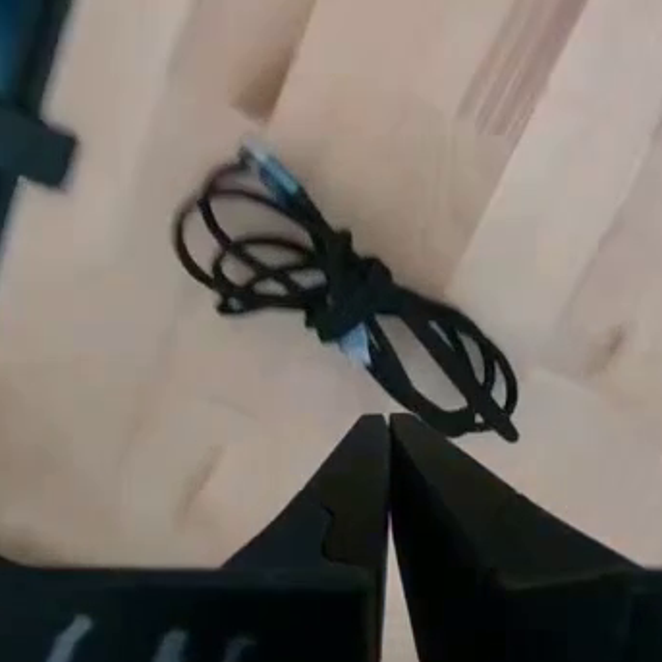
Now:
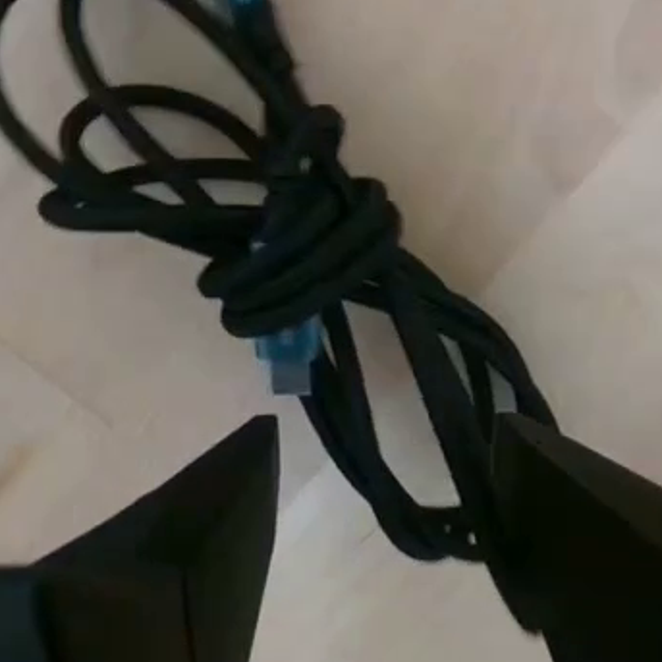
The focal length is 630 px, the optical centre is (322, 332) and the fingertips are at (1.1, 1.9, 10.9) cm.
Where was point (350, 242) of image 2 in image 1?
[370, 287]
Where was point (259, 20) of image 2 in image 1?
[301, 199]
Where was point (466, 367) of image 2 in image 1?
[445, 334]
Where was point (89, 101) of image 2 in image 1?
[223, 252]
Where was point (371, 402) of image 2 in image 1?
[402, 362]
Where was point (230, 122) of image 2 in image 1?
[295, 246]
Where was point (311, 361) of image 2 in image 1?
[367, 347]
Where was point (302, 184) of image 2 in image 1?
[340, 269]
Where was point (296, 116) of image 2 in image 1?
[329, 242]
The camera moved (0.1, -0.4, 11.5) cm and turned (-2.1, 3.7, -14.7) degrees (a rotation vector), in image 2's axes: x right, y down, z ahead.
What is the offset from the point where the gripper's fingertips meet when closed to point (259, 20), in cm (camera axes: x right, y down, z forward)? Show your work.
Same point in image 1: (301, 199)
Lens distortion: small
With the camera's turn undone = (301, 199) rotated by (2.1, -3.7, 14.7) degrees = (298, 168)
Disparity in y = 168 − 20 = 148 px
Pixels from centre = 168 − 332 = -164 px
Depth = (focal length × move down − pixels from centre × move ahead) / disparity = (630 × (-0.4) − (-164) × 11.5) / 148 = (-252 − (-1886)) / 148 = 1634 / 148 = 11.0 cm
Right of the camera = (x − centre x) × depth / focal length = (259 − 322) × 11.0 / 630 = -1.1 cm
Down from the camera = (y − centre y) × depth / focal length = (20 − 332) × 11.0 / 630 = -5.4 cm
Offset = (right, down, depth) − fingertips = (-1.1, -5.4, 11.0) − (1.1, 1.9, 10.9) = (-2.2, -7.3, 0.1) cm
Between the fingers? no
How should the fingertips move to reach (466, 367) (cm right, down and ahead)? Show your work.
Same point in image 1: (445, 334)
Lens distortion: small
With the camera's turn undone = (445, 334) rotated by (2.1, -3.7, 14.7) degrees = (402, 337)
Disparity in x = 402 − 466 = -64 px
Pixels from centre = 402 − 322 = 80 px
Depth = (focal length × move right − pixels from centre × move ahead) / disparity = (630 × 0.1 − 80 × 11.5) / (-64) = (63 − 920) / (-64) = -857 / (-64) = 13.4 cm
Right of the camera = (x − centre x) × depth / focal length = (466 − 322) × 13.4 / 630 = 3.1 cm
Down from the camera = (y − centre y) × depth / focal length = (367 − 332) × 13.4 / 630 = 0.7 cm
Offset = (right, down, depth) − fingertips = (3.1, 0.7, 13.4) − (1.1, 1.9, 10.9) = (2.0, -1.2, 2.5) cm
Between the fingers? no
